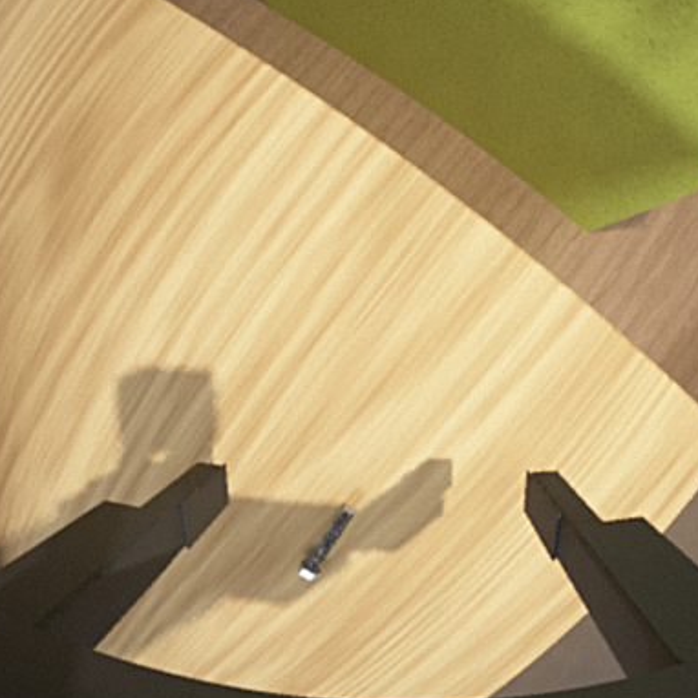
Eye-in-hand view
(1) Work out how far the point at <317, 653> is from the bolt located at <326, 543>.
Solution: 9.9 centimetres
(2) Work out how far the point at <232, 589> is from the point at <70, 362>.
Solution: 18.0 centimetres
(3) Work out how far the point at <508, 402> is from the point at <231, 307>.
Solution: 16.0 centimetres
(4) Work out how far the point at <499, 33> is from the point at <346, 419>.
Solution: 59.9 centimetres
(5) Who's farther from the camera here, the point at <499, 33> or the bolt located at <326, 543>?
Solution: the point at <499, 33>
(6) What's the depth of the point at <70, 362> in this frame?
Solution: 28.6 centimetres
